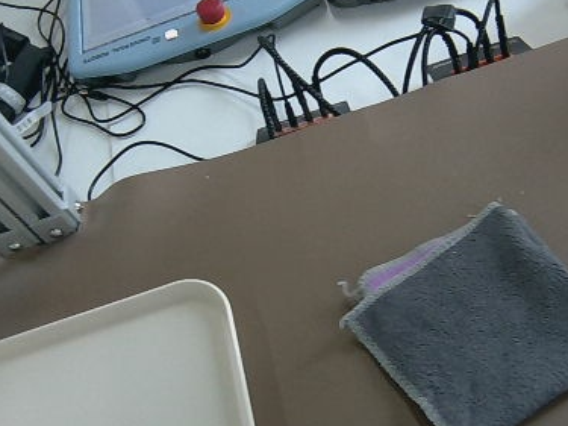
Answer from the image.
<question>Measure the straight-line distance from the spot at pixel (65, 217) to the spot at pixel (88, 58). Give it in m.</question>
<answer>0.321</answer>
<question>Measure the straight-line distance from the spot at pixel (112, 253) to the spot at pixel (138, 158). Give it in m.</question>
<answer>0.228</answer>
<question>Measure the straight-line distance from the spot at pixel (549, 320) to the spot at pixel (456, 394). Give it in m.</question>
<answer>0.070</answer>
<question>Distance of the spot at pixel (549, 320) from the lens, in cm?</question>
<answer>39.2</answer>
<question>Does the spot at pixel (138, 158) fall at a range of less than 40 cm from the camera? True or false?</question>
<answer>false</answer>
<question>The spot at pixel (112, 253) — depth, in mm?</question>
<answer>527</answer>
